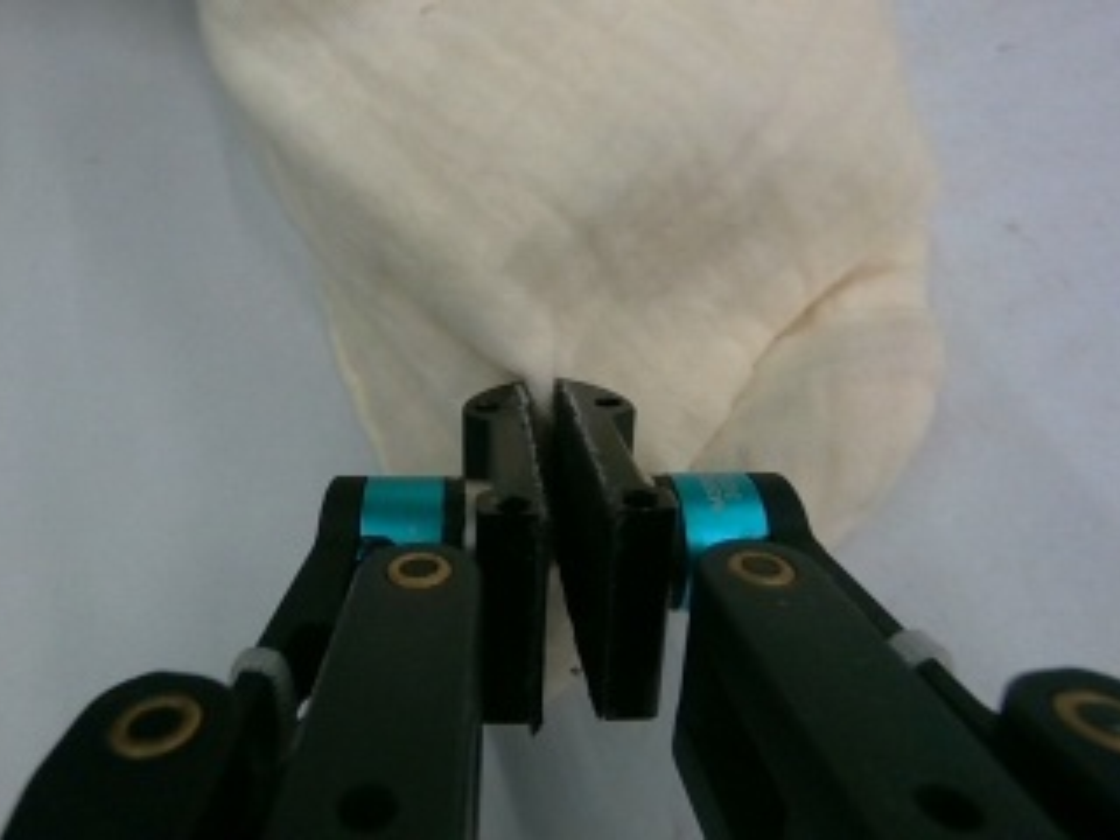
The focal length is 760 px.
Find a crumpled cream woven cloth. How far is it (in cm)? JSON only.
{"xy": [596, 194], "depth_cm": 11.6}
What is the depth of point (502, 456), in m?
0.08
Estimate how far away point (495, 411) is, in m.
0.09
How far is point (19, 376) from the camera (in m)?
0.14
